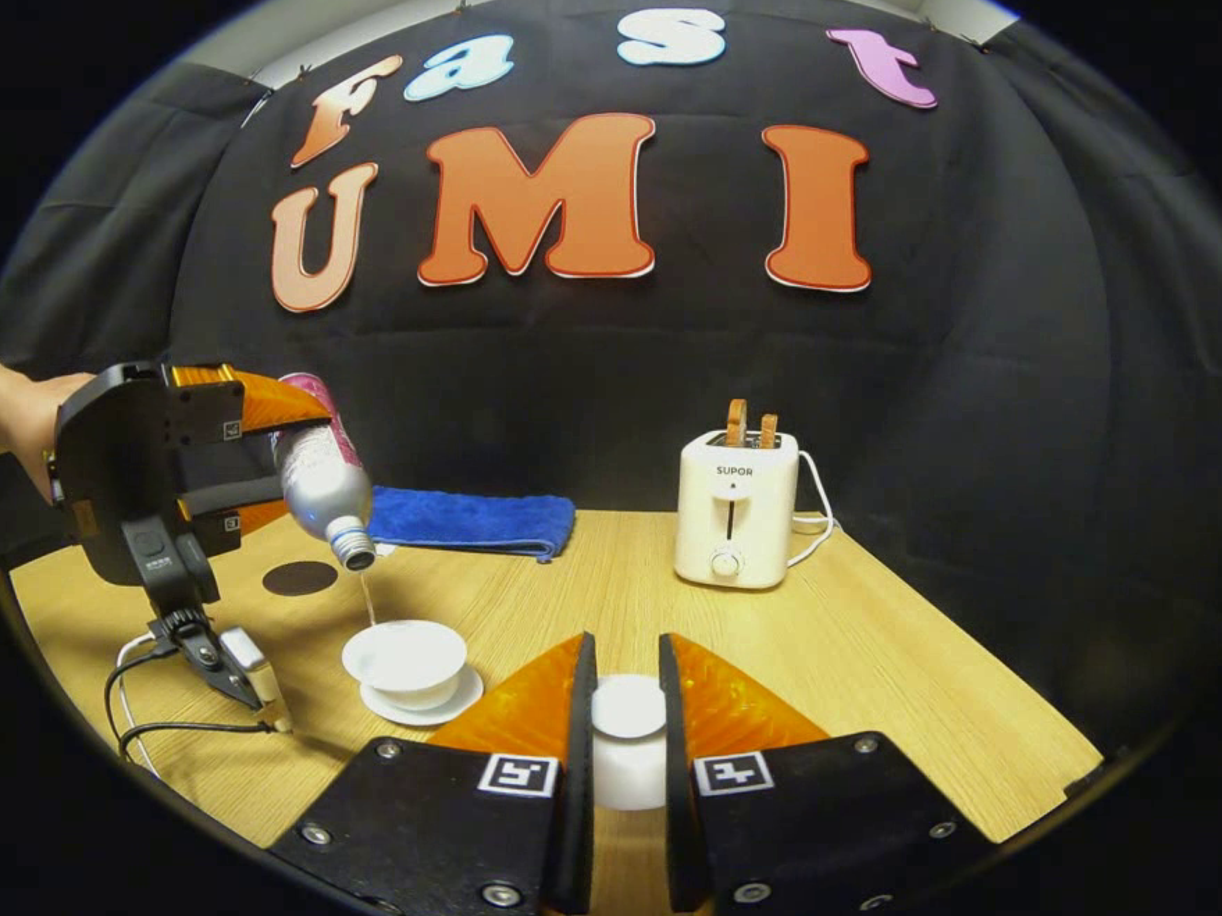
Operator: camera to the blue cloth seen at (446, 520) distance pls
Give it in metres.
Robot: I'd estimate 0.605 m.
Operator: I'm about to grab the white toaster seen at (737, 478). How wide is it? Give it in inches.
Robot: Just about 4.7 in.
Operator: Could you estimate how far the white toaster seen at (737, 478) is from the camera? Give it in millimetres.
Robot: Roughly 414 mm from the viewpoint.
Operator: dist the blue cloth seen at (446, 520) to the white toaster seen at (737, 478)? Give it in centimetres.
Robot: Approximately 42.2 cm.
